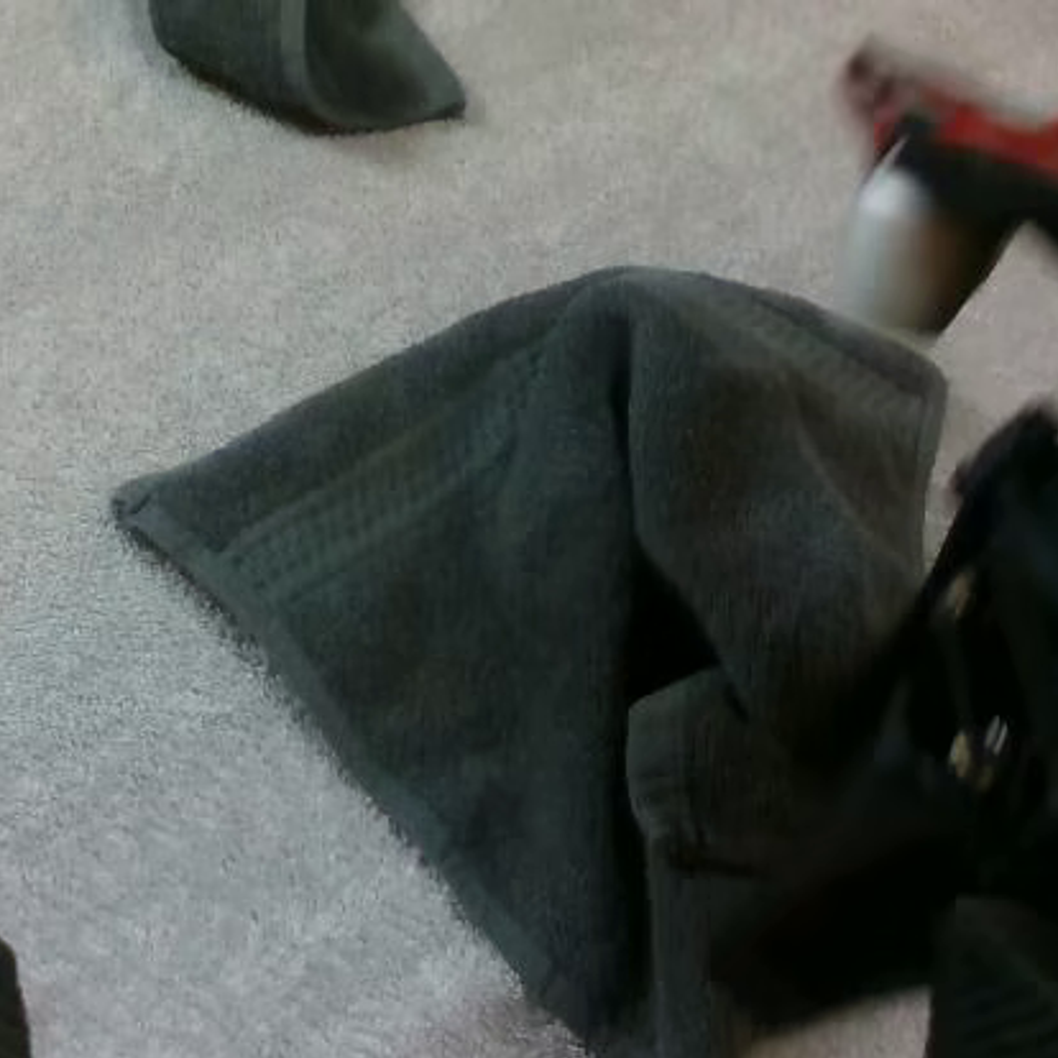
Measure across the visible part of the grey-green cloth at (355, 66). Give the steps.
Actual size ≈ 9.1 cm
Edge pixels: (190, 66), (448, 66)
Size in pixels = 448 − 190 = 258 px
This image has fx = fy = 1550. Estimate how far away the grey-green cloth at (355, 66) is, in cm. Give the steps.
Distance from the camera = focal length × actual size ÷ size in pixels = 1550 × 9.1 ÷ 258 = 54.7 cm
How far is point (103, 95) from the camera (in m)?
0.54
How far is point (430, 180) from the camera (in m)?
0.54
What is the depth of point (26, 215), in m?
0.50
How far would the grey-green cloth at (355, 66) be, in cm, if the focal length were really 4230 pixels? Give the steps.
Distance from the camera = focal length × actual size ÷ size in pixels = 4230 × 9.1 ÷ 258 = 149.2 cm
